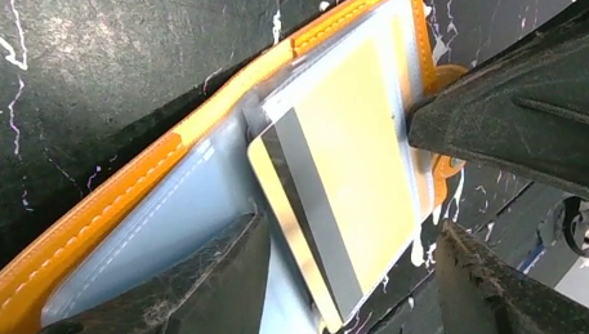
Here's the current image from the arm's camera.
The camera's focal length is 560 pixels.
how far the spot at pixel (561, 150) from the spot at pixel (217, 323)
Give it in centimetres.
approximately 12.7 centimetres

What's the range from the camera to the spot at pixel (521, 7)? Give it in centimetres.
approximately 24.3 centimetres

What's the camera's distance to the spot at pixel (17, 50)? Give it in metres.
approximately 0.107 metres

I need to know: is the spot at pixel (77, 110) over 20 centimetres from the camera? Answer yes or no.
no

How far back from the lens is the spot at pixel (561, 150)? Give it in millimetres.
approximately 171 millimetres

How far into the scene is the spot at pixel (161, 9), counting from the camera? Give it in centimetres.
approximately 12.4 centimetres

